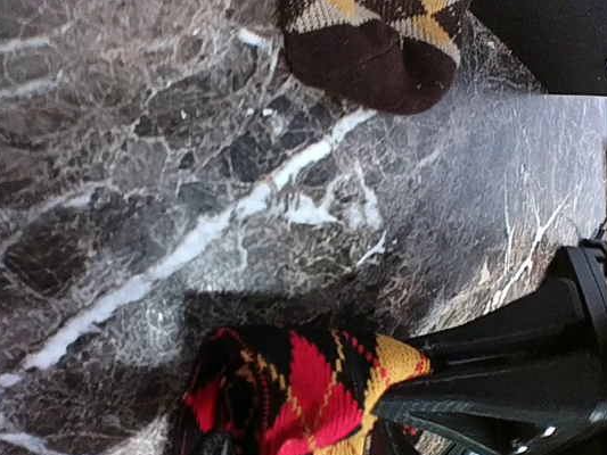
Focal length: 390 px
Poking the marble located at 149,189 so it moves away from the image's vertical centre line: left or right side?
right
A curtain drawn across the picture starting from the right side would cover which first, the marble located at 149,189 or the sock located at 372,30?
the sock
